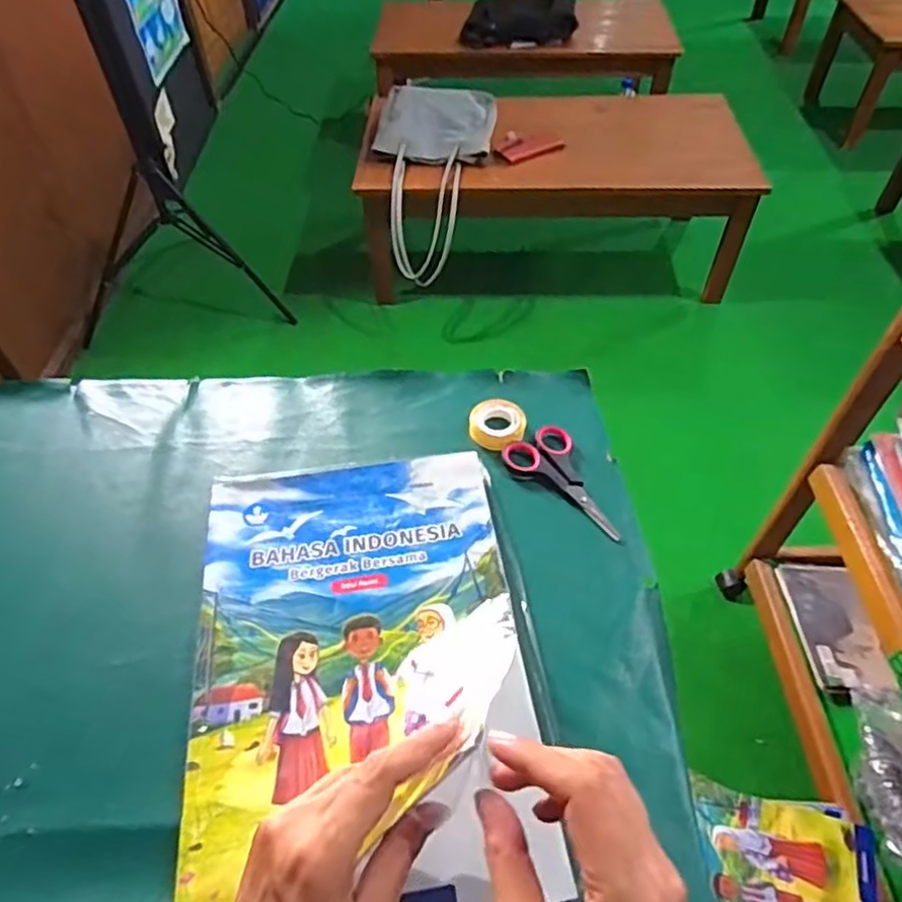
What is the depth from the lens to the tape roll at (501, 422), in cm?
54.8
